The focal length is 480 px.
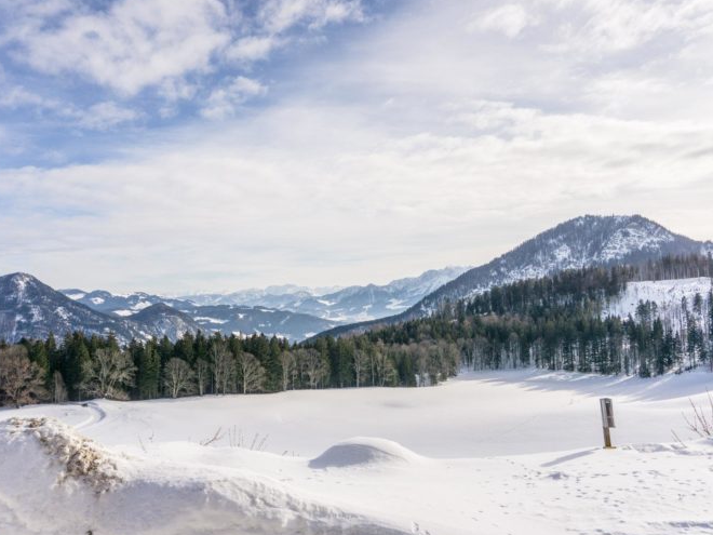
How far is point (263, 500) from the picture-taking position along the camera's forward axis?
5.49 meters

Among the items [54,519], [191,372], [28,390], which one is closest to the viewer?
[54,519]

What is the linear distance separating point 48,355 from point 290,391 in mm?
28268

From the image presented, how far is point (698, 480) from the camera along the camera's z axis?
7.91 meters

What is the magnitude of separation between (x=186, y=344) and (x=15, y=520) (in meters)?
59.6

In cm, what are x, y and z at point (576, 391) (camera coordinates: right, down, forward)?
(3312, 1879, 7153)

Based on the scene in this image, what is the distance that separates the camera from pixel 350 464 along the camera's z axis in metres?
9.02

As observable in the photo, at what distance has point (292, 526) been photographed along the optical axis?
5305mm

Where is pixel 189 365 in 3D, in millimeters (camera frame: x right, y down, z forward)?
(-20558, 12211, 60070)

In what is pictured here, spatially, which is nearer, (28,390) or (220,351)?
(28,390)

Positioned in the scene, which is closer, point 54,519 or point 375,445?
point 54,519

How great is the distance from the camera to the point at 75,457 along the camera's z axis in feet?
18.9

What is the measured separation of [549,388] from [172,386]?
5507 cm

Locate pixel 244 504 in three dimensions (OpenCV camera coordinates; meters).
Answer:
(-1.25, 2.65, 5.41)

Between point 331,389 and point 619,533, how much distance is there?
6226cm

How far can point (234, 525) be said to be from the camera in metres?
5.32

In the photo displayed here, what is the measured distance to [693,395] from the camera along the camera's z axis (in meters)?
54.1

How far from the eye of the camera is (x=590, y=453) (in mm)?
10675

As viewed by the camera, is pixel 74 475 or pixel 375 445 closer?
pixel 74 475

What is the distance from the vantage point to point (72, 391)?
56.0 meters

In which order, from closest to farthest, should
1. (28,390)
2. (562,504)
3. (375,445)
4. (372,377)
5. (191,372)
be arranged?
1. (562,504)
2. (375,445)
3. (28,390)
4. (191,372)
5. (372,377)

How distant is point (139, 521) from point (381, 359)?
7343 cm

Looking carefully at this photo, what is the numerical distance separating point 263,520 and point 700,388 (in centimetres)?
7674
